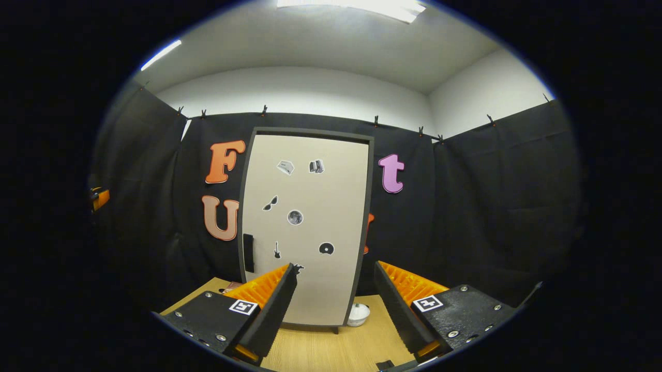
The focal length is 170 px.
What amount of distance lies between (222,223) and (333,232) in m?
0.831

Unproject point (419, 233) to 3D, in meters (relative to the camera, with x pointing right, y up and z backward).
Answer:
(0.552, -0.312, -0.905)

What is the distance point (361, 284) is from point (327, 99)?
6.184 feet

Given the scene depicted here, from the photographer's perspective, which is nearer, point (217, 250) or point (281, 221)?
point (281, 221)

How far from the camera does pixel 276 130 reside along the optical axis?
1.450 ft

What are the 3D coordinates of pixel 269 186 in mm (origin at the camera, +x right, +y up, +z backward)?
(-167, 11, -417)

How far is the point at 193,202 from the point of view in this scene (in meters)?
0.836

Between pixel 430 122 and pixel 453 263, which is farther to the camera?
pixel 430 122

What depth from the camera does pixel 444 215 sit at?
2.772ft

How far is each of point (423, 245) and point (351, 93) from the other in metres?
1.820

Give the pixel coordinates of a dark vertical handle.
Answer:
(248, 252)

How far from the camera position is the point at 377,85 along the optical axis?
63.85 inches

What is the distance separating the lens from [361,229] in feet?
1.338

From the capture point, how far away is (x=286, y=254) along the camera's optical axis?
39.6cm

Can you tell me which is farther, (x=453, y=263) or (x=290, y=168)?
(x=453, y=263)

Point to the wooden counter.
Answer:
[320,351]

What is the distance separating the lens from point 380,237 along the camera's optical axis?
0.881m

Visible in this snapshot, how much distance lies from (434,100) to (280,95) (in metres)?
1.954

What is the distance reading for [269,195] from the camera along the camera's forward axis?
415 millimetres
